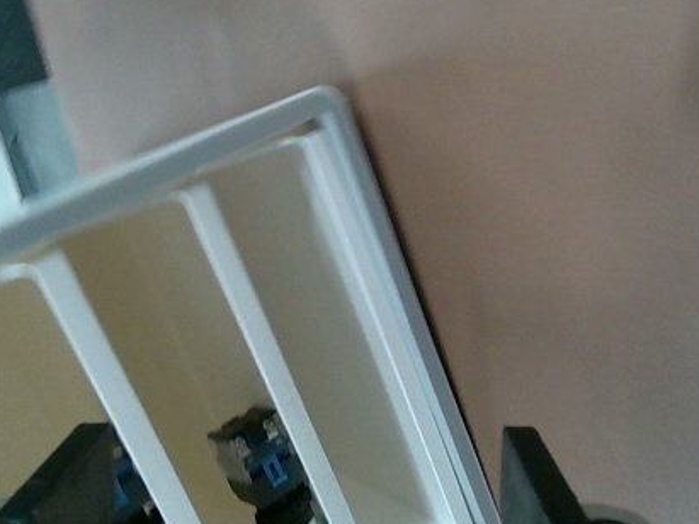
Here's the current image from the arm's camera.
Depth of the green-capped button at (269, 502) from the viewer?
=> Around 33.2 centimetres.
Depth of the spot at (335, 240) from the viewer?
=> Around 34.8 centimetres.
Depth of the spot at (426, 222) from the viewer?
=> Around 32.4 centimetres.
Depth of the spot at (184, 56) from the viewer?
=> Around 43.5 centimetres.
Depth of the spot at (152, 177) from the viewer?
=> Around 26.3 centimetres.
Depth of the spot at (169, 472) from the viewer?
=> Around 27.4 centimetres.
